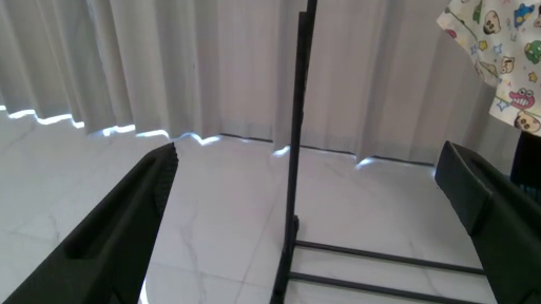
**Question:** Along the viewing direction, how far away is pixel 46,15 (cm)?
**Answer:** About 159.7 centimetres.

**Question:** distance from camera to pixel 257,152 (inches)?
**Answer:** Close to 65.4 inches.

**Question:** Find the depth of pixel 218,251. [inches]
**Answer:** I'd estimate 44.0 inches.

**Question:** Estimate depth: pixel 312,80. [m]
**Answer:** Close to 1.605 metres.

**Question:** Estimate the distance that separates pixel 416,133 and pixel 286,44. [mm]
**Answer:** About 740 millimetres.

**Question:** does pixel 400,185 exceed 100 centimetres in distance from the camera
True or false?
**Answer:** True

